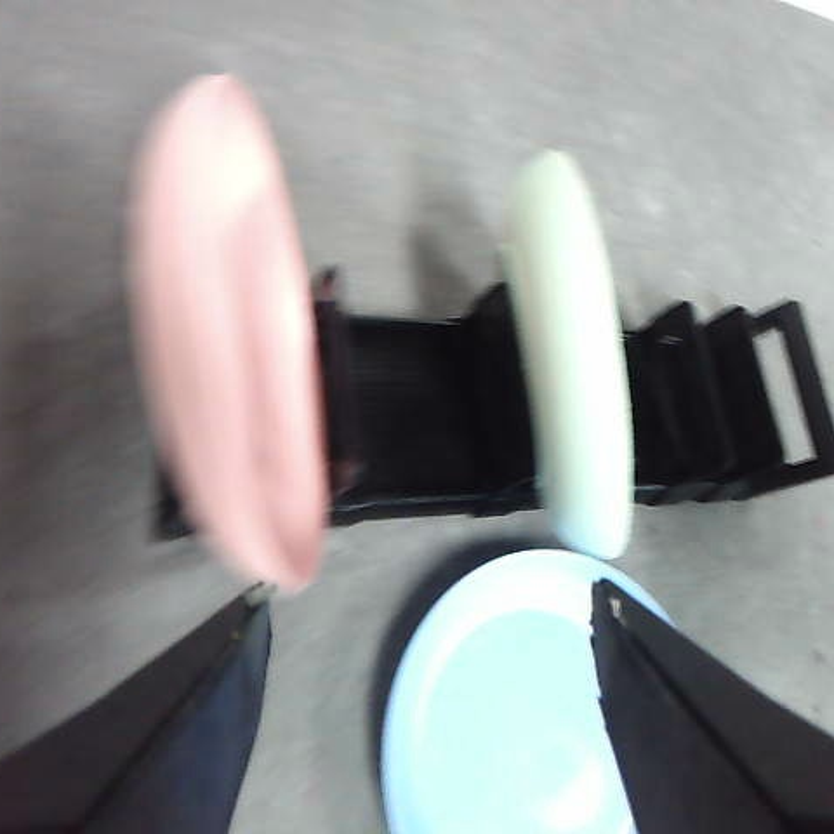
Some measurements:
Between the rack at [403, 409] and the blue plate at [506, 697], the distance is 165 mm.
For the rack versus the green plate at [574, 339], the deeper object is the rack.
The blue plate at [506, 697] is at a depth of 418 mm.
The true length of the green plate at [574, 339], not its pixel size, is 182 mm.
